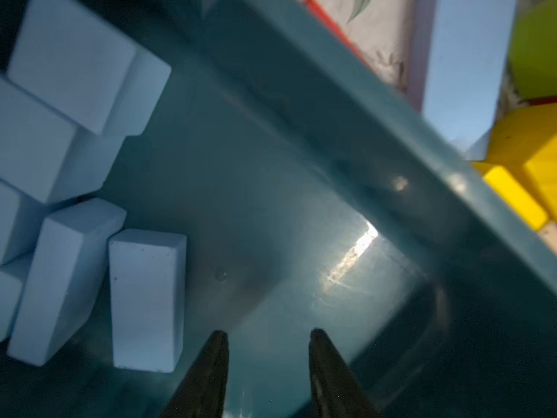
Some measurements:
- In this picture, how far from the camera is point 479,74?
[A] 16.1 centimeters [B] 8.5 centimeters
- B
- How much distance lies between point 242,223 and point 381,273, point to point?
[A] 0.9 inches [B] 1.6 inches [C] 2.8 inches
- C
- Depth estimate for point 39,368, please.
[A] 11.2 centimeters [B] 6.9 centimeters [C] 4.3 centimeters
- A
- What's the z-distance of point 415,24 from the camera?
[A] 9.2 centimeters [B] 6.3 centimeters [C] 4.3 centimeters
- A
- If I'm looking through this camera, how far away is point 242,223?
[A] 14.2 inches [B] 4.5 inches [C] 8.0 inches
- B
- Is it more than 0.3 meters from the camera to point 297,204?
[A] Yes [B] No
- B
